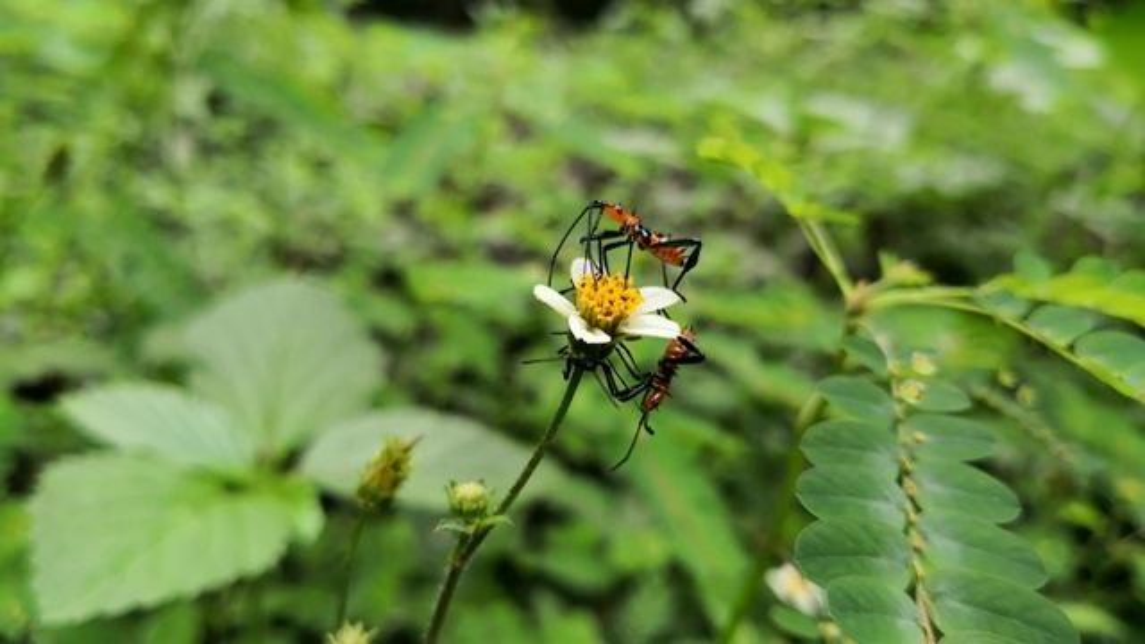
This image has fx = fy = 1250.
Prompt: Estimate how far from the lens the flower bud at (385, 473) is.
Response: 13.3 cm

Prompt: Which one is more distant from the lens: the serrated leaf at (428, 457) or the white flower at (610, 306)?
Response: the serrated leaf

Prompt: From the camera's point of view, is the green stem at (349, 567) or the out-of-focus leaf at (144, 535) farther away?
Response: the out-of-focus leaf

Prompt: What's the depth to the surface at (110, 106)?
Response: 25.5 cm

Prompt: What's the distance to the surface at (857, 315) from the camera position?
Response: 15.5 cm

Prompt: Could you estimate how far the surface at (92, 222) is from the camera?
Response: 23.3 cm

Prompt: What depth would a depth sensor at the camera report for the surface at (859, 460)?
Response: 12.7 cm

